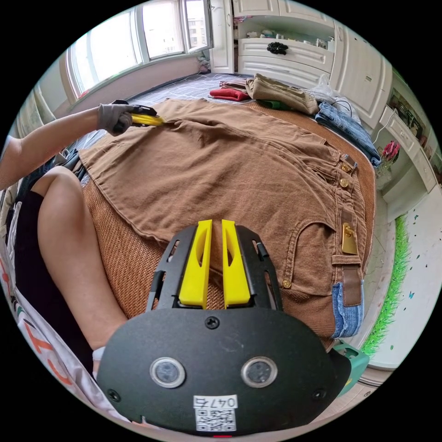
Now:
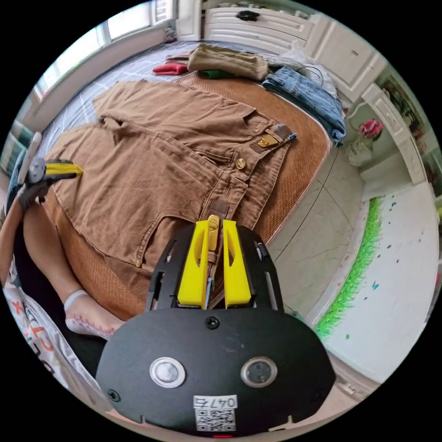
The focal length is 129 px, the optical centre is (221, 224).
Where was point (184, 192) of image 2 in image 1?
[320, 201]
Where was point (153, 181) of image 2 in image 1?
[284, 185]
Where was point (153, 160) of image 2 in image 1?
[276, 165]
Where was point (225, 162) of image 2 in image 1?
[331, 180]
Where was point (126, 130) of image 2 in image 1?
[224, 131]
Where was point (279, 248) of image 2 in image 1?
hidden
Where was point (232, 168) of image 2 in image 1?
[337, 186]
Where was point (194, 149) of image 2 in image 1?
[307, 165]
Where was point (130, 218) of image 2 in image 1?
[266, 223]
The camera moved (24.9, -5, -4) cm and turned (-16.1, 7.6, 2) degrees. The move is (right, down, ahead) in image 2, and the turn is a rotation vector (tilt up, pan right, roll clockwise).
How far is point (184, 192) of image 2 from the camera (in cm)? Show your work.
Match in image 1: (320, 201)
Lens distortion: too large to triangulate
Depth by eye ≈ 26.1 cm
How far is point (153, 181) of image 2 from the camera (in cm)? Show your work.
Match in image 1: (284, 185)
Lens distortion: too large to triangulate
Depth by eye ≈ 26.0 cm
